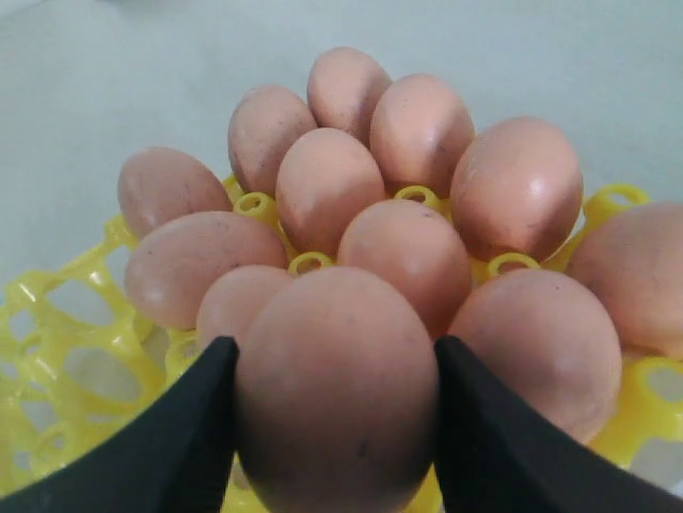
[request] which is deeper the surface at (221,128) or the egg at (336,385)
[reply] The surface at (221,128), it's more distant.
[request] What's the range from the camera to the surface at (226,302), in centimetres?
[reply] Estimated at 14.9 cm.
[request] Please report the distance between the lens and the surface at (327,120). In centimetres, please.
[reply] The depth is 23.3 cm.
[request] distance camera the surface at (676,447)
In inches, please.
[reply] That's 6.4 in.
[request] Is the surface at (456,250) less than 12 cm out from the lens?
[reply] no
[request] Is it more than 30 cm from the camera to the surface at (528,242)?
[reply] no
